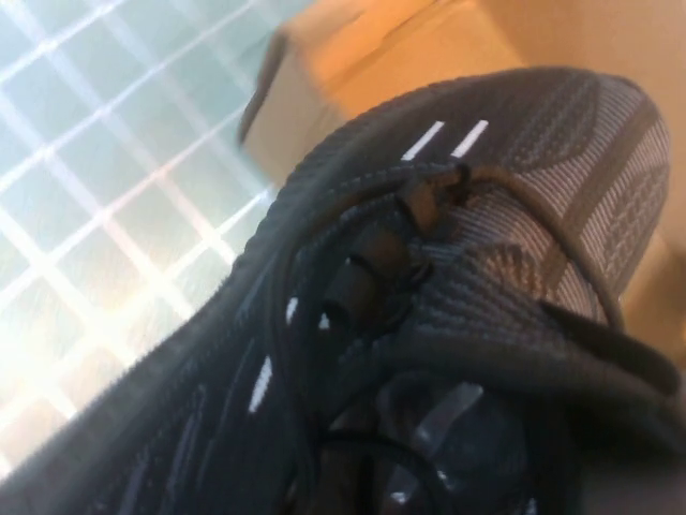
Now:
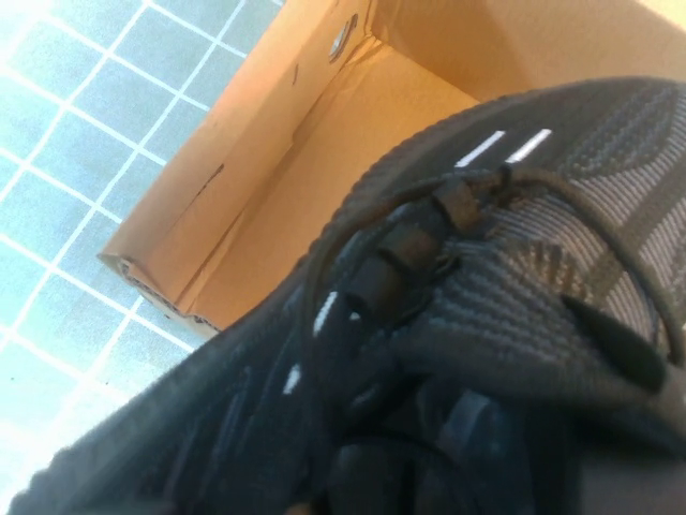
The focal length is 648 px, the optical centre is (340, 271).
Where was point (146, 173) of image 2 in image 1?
[241, 32]
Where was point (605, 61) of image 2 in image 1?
[643, 58]
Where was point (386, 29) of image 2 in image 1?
out of view
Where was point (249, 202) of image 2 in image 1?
[327, 82]
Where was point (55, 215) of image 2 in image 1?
[156, 38]
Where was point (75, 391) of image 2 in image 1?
[135, 188]
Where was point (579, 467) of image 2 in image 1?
on the gripper
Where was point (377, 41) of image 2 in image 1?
out of view
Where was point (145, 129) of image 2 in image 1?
out of view
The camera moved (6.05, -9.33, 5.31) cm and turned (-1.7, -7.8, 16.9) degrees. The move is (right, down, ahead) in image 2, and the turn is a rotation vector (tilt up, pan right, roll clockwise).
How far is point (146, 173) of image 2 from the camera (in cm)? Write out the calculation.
Match in image 1: (241, 32)
Lens distortion: small
Without the rotation = (241, 32) rotated by (1.7, 7.8, -16.9) degrees = (261, 41)
Shift in y = 41 - 173 = -132 px
Pixels from centre = 41 - 271 = -230 px
Depth = (focal length × move down - pixels from centre × move ahead) / shift = (648 × (-9.33) - (-230) × 5.31) / (-132) = (-6045.84 - (-1221.3)) / (-132) = -4824.54 / (-132) = 36.5 cm
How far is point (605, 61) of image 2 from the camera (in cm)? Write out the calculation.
Match in image 1: (643, 58)
Lens distortion: small
Without the rotation = (643, 58) rotated by (1.7, 7.8, -16.9) degrees = (675, -79)
Shift in y = -79 - 61 = -140 px
Pixels from centre = -79 - 271 = -350 px
Depth = (focal length × move down - pixels from centre × move ahead) / shift = (648 × (-9.33) - (-350) × 5.31) / (-140) = (-6045.84 - (-1858.5)) / (-140) = -4187.34 / (-140) = 29.9 cm
